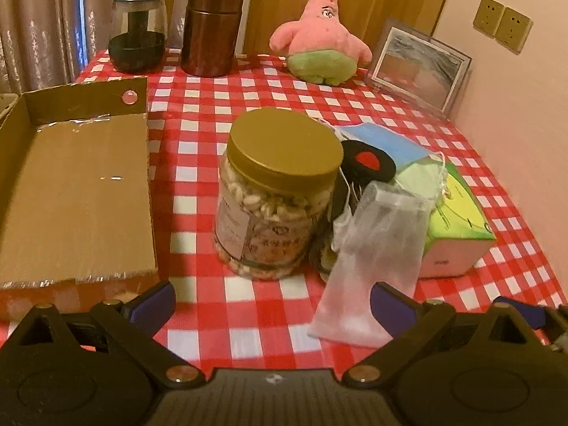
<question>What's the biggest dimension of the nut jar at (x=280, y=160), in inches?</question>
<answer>about 6.4 inches</answer>
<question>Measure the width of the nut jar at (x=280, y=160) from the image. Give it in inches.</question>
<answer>about 3.5 inches</answer>
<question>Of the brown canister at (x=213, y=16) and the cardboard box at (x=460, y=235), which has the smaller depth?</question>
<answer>the cardboard box</answer>
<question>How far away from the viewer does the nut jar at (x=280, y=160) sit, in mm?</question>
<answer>about 220 millimetres</answer>
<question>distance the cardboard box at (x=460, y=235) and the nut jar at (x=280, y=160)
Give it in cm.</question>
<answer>about 20.0 centimetres</answer>
